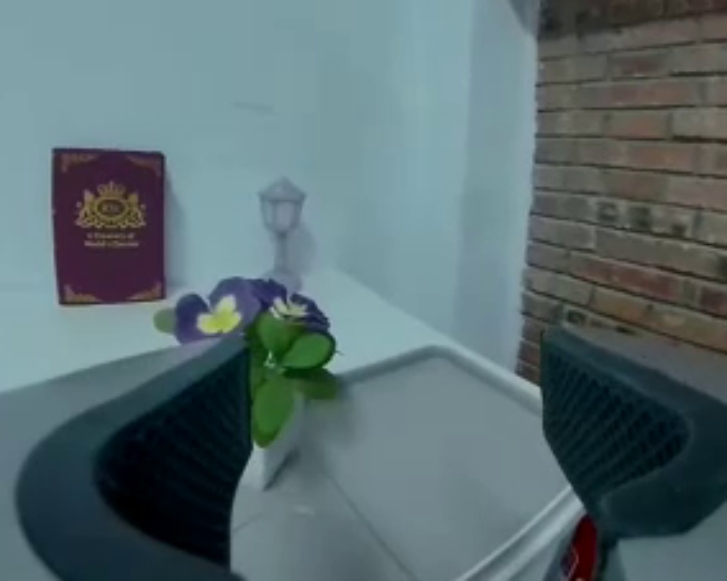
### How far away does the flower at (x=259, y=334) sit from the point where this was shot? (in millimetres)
233 millimeters.

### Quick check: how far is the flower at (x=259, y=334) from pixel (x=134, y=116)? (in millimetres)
476 millimeters.

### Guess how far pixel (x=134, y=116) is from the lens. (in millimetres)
500 millimeters.

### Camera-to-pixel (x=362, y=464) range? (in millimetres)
308 millimeters.

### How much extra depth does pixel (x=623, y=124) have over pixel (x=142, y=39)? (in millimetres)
112 millimeters.

